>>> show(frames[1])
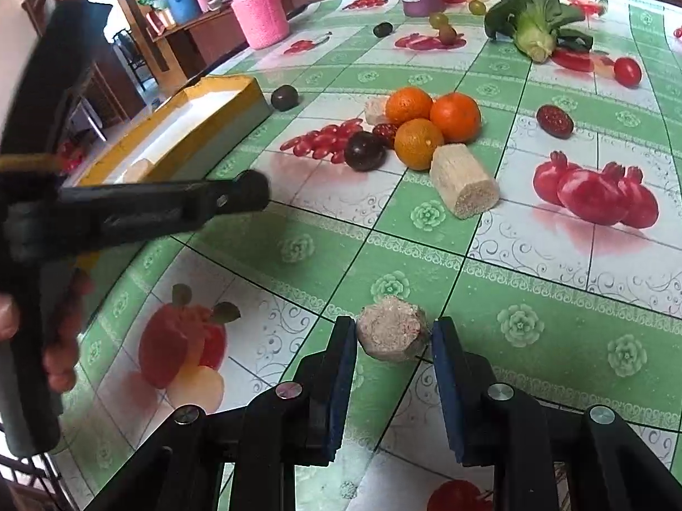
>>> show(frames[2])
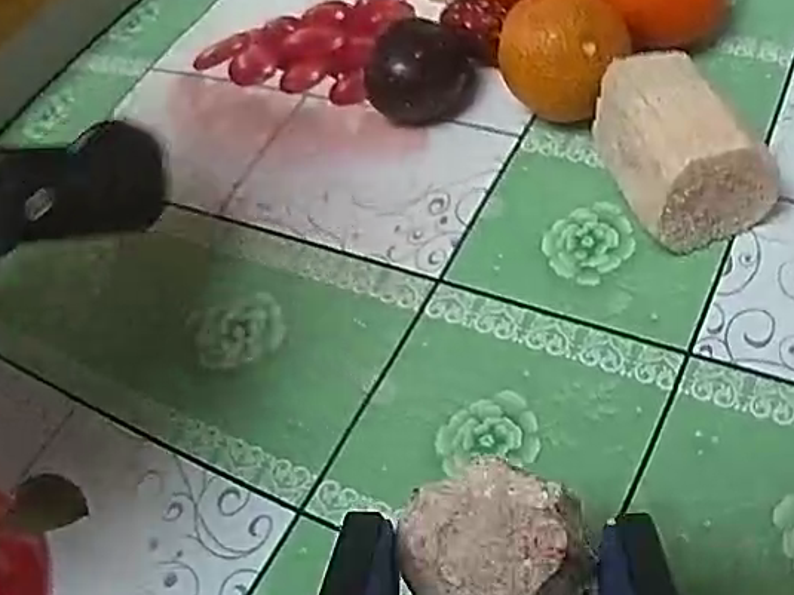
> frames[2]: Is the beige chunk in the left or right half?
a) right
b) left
a
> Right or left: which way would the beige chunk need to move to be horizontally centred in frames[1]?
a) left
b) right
a
